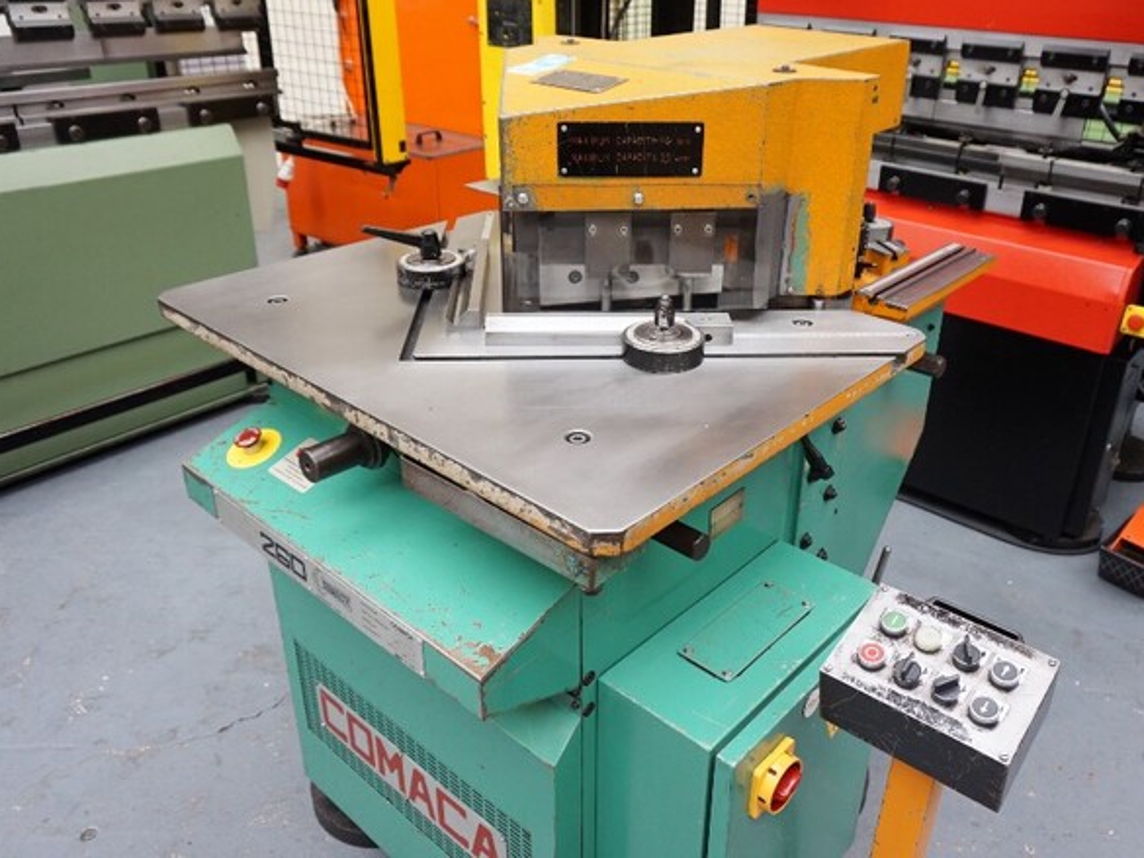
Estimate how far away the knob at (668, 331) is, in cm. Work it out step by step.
Opposite edges: (621, 338), (705, 338)
Actual span ≈ 10.1 cm
Apparent span = 705 - 621 = 84 px
Focal length ≈ 940 px
Depth = focal length * actual span / apparent span = 940 * 10.1 / 84 = 113.0 cm
